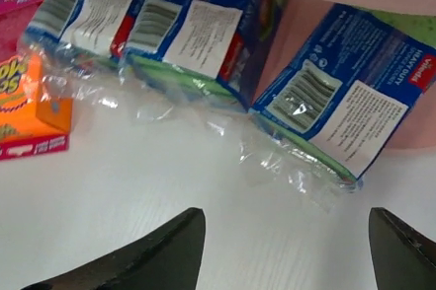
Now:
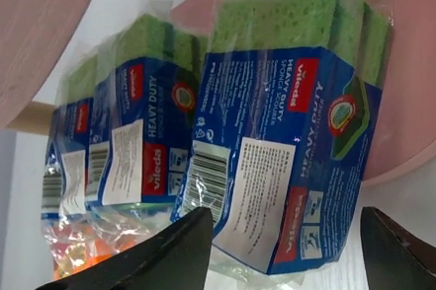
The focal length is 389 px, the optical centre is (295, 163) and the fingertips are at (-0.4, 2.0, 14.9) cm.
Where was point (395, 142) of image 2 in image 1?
[416, 132]
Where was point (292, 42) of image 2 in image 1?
[424, 39]
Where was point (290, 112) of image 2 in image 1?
[409, 84]
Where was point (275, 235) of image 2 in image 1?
[370, 157]
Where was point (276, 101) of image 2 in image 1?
[397, 70]
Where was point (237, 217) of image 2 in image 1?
[332, 132]
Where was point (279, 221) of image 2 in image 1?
[377, 149]
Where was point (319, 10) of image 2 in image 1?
out of view
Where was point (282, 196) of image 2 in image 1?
[385, 134]
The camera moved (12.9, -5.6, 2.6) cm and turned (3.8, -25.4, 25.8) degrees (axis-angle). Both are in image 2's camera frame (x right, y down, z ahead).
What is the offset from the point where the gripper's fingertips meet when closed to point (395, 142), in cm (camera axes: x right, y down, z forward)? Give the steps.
Match in image 1: (416, 132)
Lens distortion: small
Without the rotation = (416, 132) rotated by (-3.8, 25.4, -25.8) degrees = (613, 44)
Shift in x = 613 − 395 = 218 px
Pixels from centre = 613 − 295 = 318 px
Depth = (focal length × move right − pixels from centre × move ahead) / shift = (389 × 12.9 − 318 × 2.6) / 218 = (5018.1 − 826.8) / 218 = 4191.3 / 218 = 19.2 cm
Right of the camera = (x − centre x) × depth / focal length = (395 − 295) × 19.2 / 389 = 4.9 cm
Down from the camera = (y − centre y) × depth / focal length = (142 − 163) × 19.2 / 389 = -1.0 cm
From the fingertips = (right, down, depth) − fingertips = (4.9, -1.0, 19.2) − (-0.4, 2.0, 14.9) = (5.3, -3.0, 4.3) cm
Between the fingers? no
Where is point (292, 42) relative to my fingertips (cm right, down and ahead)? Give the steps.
Match in image 1: (424, 39)
Lens distortion: small
Without the rotation = (424, 39) rotated by (-3.8, 25.4, -25.8) degrees = (564, -58)
Shift in x = 564 − 292 = 272 px
Pixels from centre = 564 − 295 = 269 px
Depth = (focal length × move right − pixels from centre × move ahead) / shift = (389 × 12.9 − 269 × 2.6) / 272 = (5018.1 − 699.4) / 272 = 4318.7 / 272 = 15.9 cm
Right of the camera = (x − centre x) × depth / focal length = (292 − 295) × 15.9 / 389 = -0.1 cm
Down from the camera = (y − centre y) × depth / focal length = (42 − 163) × 15.9 / 389 = -4.9 cm
From the fingertips = (right, down, depth) − fingertips = (-0.1, -4.9, 15.9) − (-0.4, 2.0, 14.9) = (0.3, -6.9, 1.0) cm
Between the fingers? no
